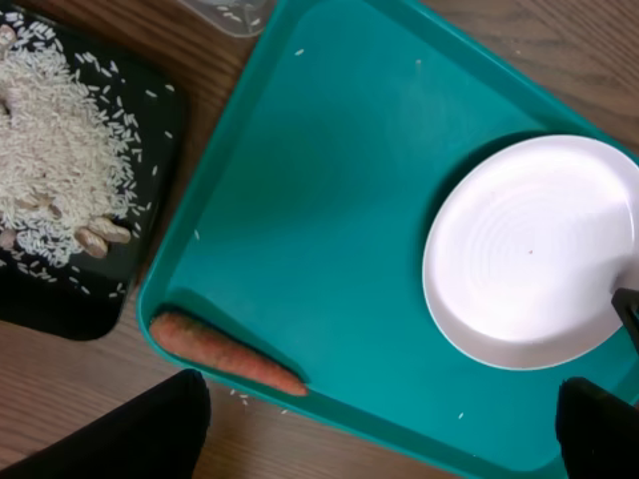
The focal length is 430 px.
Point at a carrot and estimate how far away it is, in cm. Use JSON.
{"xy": [189, 339], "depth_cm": 30.5}
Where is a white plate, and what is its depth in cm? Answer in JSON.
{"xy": [545, 238], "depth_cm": 33.2}
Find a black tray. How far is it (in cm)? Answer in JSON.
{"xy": [53, 308], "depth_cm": 29.7}
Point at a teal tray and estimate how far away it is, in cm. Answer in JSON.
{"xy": [376, 101], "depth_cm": 28.9}
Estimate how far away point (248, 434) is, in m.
0.37
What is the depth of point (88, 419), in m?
0.35
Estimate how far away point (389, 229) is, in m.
0.32
